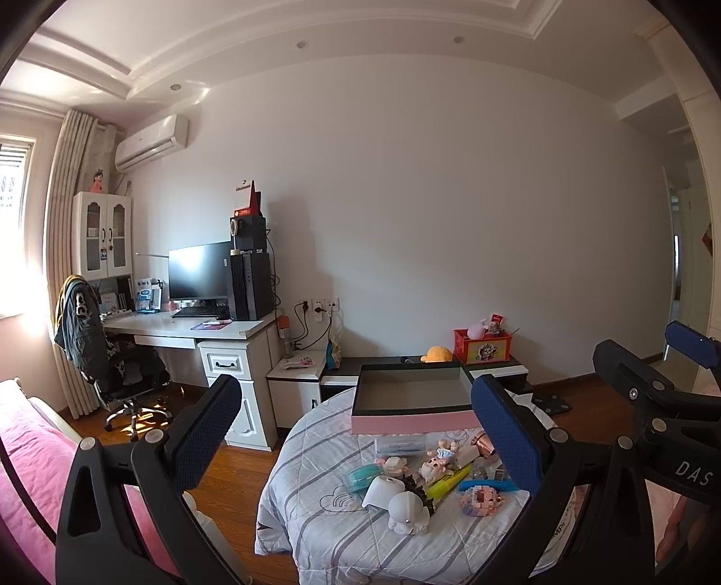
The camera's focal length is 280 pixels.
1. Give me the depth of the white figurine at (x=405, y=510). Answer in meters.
The camera is separated from the white figurine at (x=405, y=510) by 0.26 metres.
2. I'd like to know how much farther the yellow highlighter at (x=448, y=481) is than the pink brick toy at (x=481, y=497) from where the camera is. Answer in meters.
Taking the pink brick toy at (x=481, y=497) as the reference, the yellow highlighter at (x=448, y=481) is farther away by 0.05 metres.
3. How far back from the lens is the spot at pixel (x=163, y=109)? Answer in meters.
In camera coordinates, the spot at pixel (x=163, y=109) has a depth of 1.68 metres.
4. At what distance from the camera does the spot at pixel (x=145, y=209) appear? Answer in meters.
In camera coordinates, the spot at pixel (x=145, y=209) has a depth of 1.81 metres.
